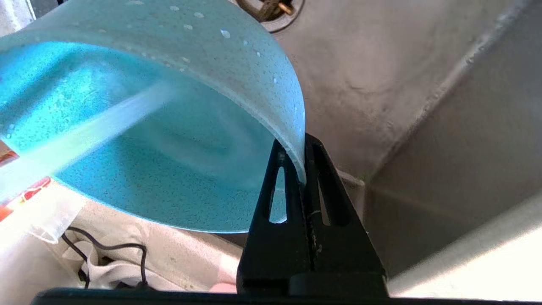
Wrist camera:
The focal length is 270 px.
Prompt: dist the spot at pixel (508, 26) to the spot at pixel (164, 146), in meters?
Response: My estimate is 0.344 m.

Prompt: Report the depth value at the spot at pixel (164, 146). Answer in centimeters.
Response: Around 18.1 cm.

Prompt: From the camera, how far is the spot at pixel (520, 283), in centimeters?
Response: I'd say 20.8 cm.

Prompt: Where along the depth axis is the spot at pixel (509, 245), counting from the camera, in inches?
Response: Somewhere near 7.5 in.

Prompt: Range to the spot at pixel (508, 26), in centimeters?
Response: Somewhere near 27.1 cm.

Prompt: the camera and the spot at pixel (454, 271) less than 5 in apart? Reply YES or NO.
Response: NO

